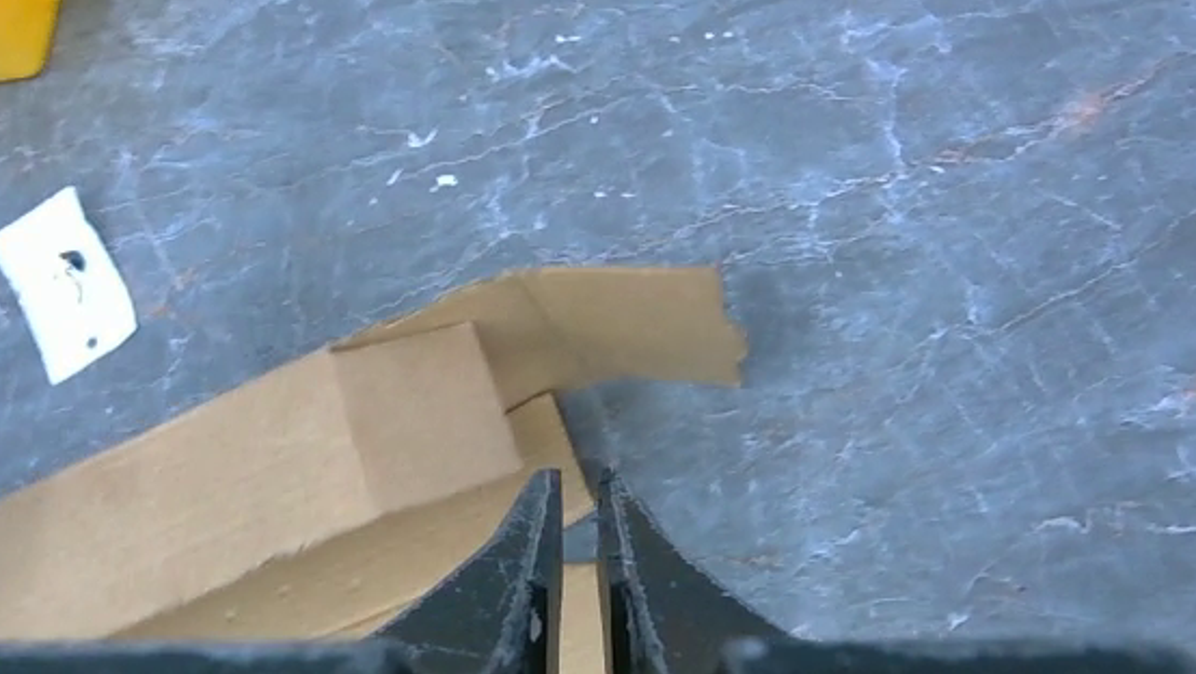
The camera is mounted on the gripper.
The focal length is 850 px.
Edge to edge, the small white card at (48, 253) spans 4 centimeters.
